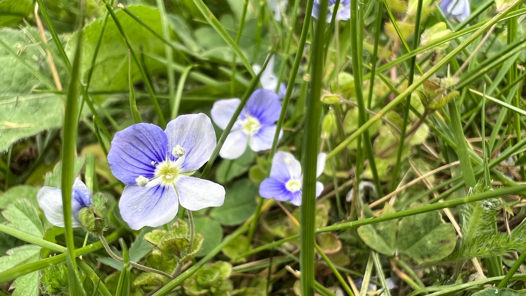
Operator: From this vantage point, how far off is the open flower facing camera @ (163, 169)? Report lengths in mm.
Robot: Approximately 41 mm
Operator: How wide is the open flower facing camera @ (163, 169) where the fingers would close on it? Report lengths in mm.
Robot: Approximately 12 mm
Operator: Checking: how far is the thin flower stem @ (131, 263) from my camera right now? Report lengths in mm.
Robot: Approximately 38 mm
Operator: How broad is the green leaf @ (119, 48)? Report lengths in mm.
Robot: Approximately 14 mm
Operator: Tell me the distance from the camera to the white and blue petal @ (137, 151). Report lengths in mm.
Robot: Approximately 39 mm
